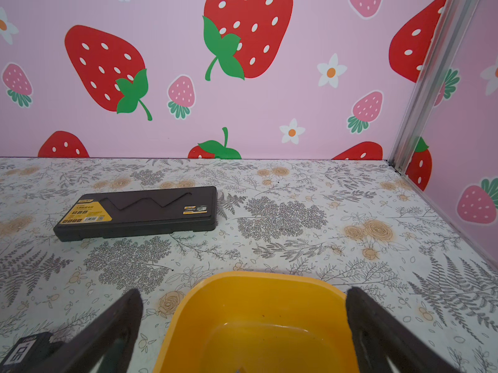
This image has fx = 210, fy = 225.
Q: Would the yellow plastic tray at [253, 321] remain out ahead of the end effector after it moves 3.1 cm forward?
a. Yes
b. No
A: a
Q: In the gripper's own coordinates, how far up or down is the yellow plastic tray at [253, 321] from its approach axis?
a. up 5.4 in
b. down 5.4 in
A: b
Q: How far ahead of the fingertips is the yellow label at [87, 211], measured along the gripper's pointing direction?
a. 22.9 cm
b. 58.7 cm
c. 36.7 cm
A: a
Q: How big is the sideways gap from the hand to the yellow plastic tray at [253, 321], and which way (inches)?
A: Right 0.4 in.
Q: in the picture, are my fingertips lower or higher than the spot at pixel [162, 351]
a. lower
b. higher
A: b
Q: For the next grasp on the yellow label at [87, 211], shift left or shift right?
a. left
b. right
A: a
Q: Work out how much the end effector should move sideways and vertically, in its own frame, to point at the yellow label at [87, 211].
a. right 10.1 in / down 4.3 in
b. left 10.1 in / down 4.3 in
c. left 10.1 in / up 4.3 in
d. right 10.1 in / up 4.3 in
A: b
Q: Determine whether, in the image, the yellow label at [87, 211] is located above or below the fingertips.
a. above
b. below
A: a
